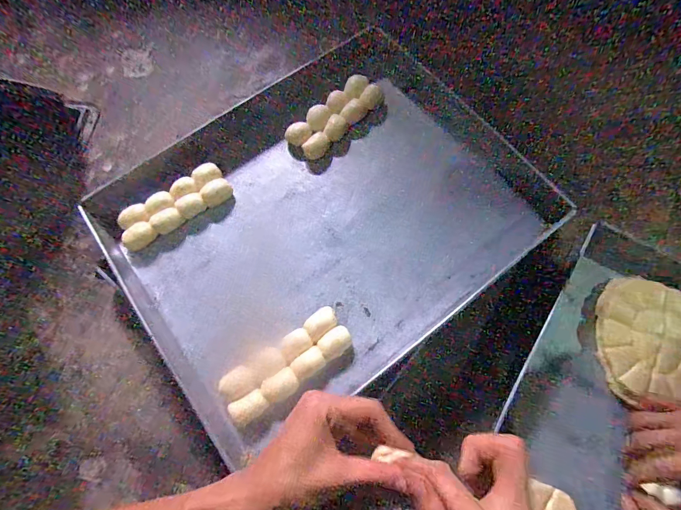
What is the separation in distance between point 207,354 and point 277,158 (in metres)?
0.29

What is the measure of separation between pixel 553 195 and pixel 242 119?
1.437ft

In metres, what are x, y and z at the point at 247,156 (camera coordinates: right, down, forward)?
(-0.137, -0.146, 0.544)

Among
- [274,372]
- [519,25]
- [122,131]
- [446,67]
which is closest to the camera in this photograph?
[274,372]

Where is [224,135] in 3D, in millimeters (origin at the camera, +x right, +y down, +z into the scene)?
(-168, -173, 531)

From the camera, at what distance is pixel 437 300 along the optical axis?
1.551ft

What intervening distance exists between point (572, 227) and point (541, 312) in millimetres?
116

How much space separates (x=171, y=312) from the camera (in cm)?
48.2

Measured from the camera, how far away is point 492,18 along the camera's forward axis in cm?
49.7

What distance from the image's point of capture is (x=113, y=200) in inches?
19.21

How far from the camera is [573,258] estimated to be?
472 millimetres

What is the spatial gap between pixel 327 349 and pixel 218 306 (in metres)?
0.16

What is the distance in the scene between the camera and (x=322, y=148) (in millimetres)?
547

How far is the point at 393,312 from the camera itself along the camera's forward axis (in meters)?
0.48

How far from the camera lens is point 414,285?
0.49 m

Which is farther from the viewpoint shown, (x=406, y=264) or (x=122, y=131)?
(x=122, y=131)

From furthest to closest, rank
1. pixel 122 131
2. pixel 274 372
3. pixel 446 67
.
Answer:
pixel 122 131 → pixel 446 67 → pixel 274 372

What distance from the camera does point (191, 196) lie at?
20.04 inches

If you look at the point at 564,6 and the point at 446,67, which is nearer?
the point at 564,6

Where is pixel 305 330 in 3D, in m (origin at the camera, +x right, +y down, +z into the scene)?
(-0.043, 0.094, 0.453)

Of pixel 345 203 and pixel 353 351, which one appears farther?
pixel 345 203

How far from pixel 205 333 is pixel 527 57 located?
0.56 meters

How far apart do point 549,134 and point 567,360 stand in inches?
12.18
